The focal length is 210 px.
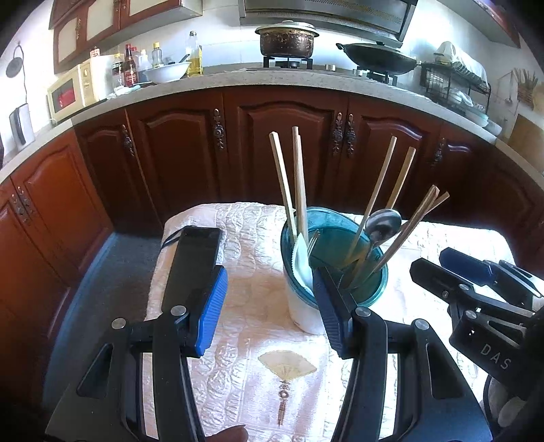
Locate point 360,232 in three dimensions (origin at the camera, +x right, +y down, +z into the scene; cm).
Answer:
(11.1, 1.2, 23.7)

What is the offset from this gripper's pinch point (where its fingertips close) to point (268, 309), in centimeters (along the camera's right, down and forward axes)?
(-0.1, 9.0, 15.1)

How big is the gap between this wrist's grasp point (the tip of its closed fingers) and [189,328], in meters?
0.07

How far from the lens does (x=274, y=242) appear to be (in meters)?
0.34

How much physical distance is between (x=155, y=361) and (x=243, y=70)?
2.339 ft

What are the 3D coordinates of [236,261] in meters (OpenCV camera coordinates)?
(-0.052, 0.064, 0.332)

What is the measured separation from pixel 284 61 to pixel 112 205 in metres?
1.12

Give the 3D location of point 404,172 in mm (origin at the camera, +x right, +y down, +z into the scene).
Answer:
(149, -55, 191)

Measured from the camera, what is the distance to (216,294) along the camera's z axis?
3.82 inches

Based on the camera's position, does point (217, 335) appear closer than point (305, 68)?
Yes

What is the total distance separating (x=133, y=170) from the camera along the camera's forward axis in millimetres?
761

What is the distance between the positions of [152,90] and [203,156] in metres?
0.32

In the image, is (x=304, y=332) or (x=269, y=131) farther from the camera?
(x=269, y=131)

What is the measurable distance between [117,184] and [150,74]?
1.783 feet

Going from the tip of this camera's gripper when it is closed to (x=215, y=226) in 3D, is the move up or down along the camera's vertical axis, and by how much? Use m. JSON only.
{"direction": "up", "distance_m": 0.028}

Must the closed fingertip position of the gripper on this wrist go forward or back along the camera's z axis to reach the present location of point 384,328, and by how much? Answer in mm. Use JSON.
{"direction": "back", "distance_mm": 66}

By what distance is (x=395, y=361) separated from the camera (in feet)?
0.68

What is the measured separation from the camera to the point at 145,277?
2.914 ft

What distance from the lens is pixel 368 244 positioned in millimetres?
229

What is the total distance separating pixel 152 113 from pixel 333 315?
2.671 feet

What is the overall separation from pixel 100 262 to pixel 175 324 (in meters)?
1.29

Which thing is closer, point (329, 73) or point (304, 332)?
point (304, 332)

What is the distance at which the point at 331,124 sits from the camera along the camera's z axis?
2.007 ft

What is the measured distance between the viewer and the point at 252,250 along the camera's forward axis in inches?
13.21

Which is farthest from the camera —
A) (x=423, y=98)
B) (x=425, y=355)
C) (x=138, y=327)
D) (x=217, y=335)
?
(x=423, y=98)

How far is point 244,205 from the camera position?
378 mm

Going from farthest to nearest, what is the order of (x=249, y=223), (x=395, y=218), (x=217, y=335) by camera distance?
(x=249, y=223), (x=217, y=335), (x=395, y=218)
